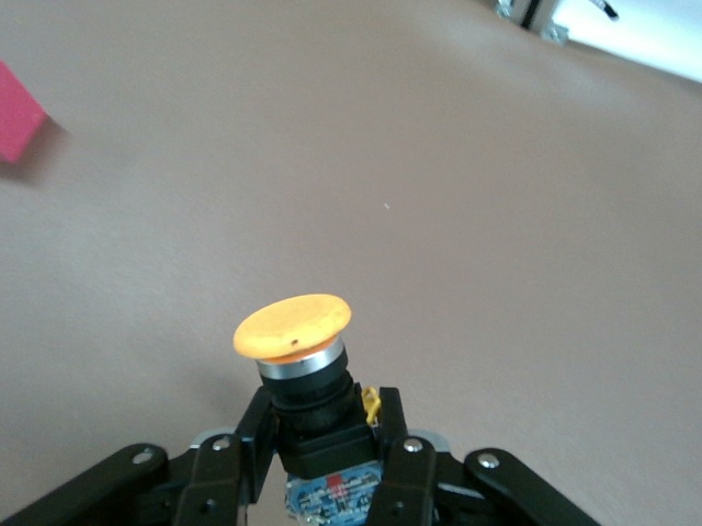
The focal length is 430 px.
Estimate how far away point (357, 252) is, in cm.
33.1
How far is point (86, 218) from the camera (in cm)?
33.8
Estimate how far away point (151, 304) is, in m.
0.309
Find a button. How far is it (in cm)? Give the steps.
Position in the image: (293, 327)
Edge pixels: (237, 352), (346, 304)
Apparent size = sqrt((346 - 237)**2 + (352 - 304)**2) = 119 px
Physical size ~ 3.6 cm
Distance from the camera = focal length * physical size / apparent size = 430 * 3.6 / 119 = 13.0 cm
